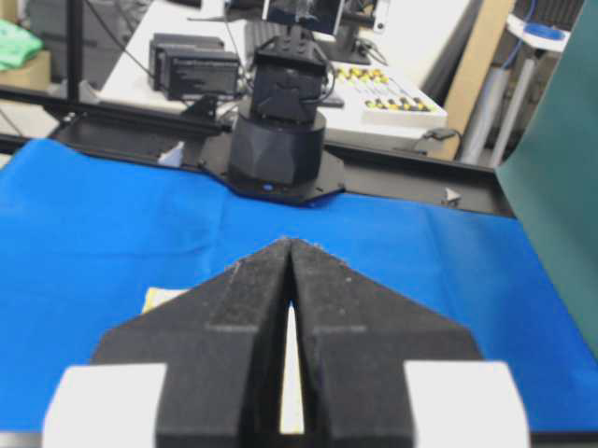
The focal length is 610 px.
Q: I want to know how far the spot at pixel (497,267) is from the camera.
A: Close to 25.6 inches.
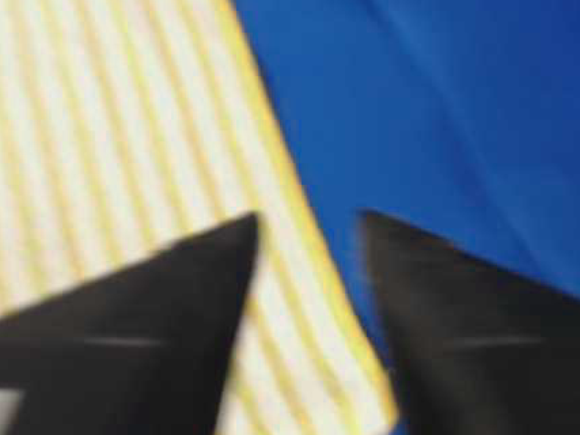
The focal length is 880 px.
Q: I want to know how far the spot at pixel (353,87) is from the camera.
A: Close to 13.3 inches.
